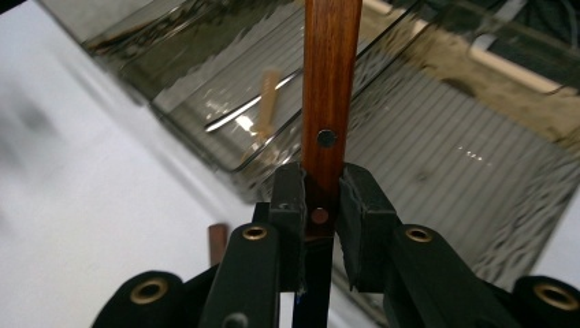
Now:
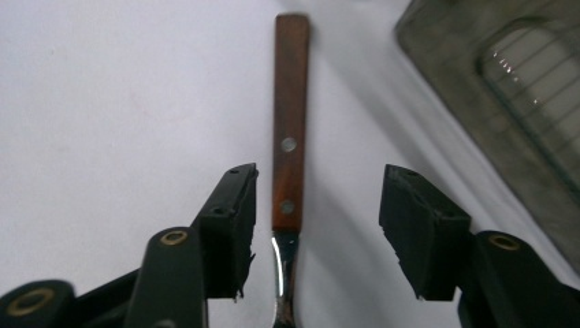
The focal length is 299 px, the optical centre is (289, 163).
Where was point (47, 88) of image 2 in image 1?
[85, 287]
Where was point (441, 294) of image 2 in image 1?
on the gripper
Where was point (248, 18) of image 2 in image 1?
[194, 227]
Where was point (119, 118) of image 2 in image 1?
hidden
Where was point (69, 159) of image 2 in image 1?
out of view
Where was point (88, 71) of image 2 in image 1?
[108, 272]
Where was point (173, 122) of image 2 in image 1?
hidden
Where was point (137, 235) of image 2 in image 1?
out of view
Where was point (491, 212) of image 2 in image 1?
[340, 315]
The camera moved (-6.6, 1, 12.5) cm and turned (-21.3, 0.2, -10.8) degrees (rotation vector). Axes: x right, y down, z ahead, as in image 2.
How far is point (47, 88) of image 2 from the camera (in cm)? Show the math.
Match in image 1: (85, 287)
Lens distortion: small
Without the rotation = (85, 287) rotated by (21.3, -0.2, 10.8) degrees = (86, 133)
Disparity in y = 133 - 88 = 45 px
Pixels from centre = 133 - 163 = -30 px
Depth = (focal length × move down - pixels from centre × move ahead) / disparity = (299 × 1 - (-30) × 12.5) / 45 = (299 - (-375)) / 45 = 674 / 45 = 15.0 cm
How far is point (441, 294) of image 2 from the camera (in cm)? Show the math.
Match in image 1: it moves with the camera, so can't triangulate
Estimated depth ≈ 7.4 cm
